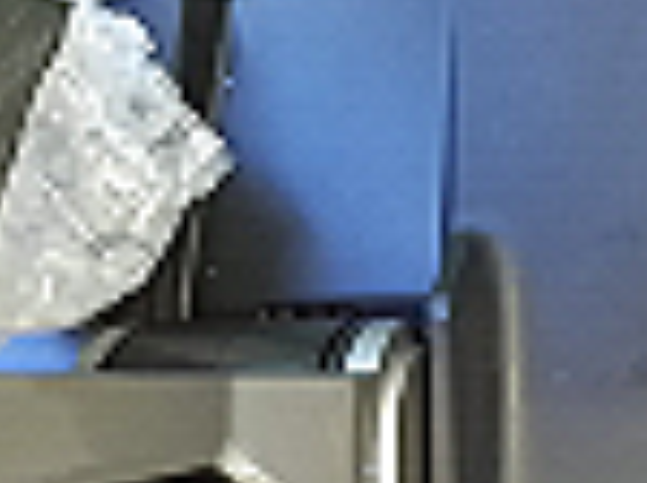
Which is the far one, pixel <435, 349> or pixel <219, 30>?
Pixel <219, 30>
ok so pixel <288, 64> and pixel <504, 176>, which one is further away from the camera in this shot
Pixel <288, 64>
I'd like the distance from the camera to pixel <444, 4>.
About 50.6 centimeters
Camera-to-pixel <142, 64> range?
About 45.1 centimeters
Depth estimate for pixel <599, 64>, please.
About 41.0 centimeters
Distance, pixel <219, 30> to pixel <599, 64>?
About 29.5 centimeters
